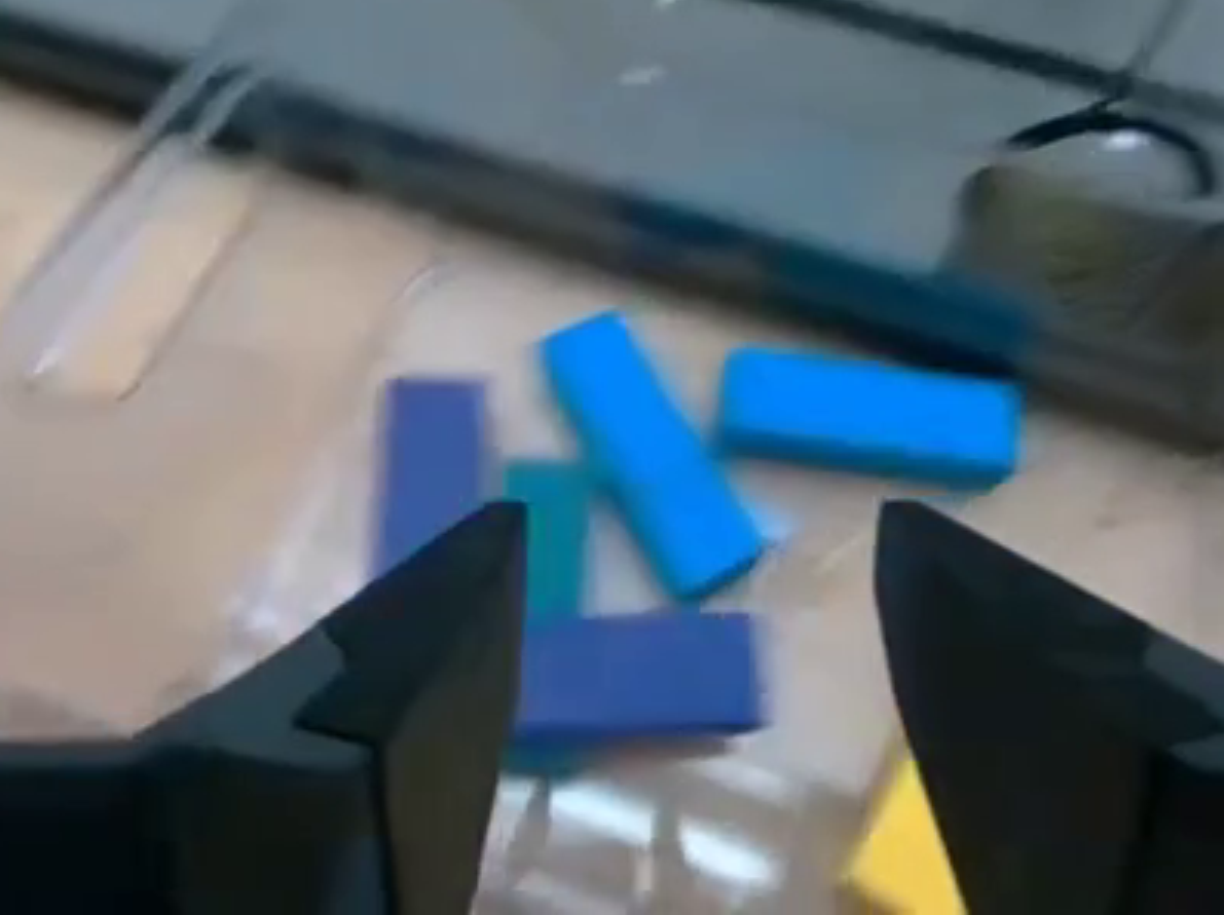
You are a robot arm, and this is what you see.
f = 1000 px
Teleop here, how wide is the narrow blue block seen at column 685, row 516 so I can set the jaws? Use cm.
Roughly 2.5 cm.
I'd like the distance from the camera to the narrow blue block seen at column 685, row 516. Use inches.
Looks like 9.4 in.
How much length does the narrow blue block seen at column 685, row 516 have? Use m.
Around 0.076 m long.
